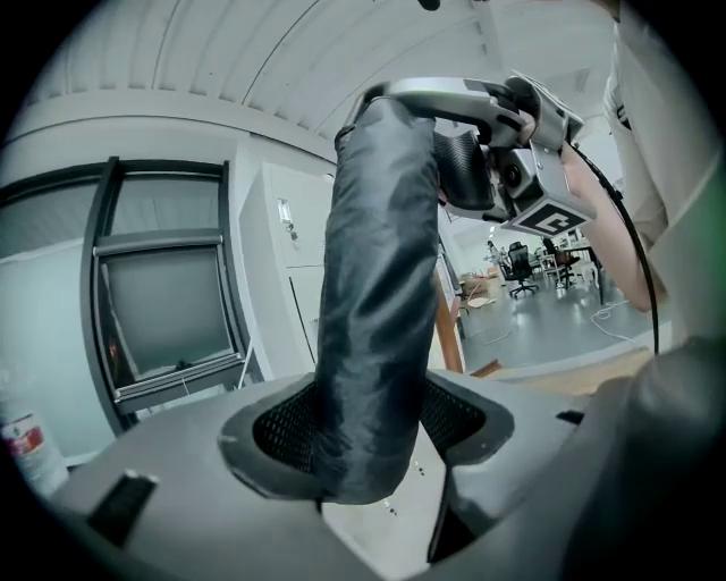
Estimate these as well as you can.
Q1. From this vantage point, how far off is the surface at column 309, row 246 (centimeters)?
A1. Roughly 59.9 centimeters from the viewpoint.

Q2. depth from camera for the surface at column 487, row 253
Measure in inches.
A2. Maybe 211.6 inches.

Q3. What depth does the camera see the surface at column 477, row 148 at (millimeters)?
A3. The camera is 110 millimeters from the surface at column 477, row 148.

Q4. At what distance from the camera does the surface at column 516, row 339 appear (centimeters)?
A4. Roughly 157.7 centimeters from the viewpoint.

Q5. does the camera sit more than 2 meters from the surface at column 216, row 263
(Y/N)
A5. N

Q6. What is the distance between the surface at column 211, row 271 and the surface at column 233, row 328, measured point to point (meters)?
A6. ~0.420 meters

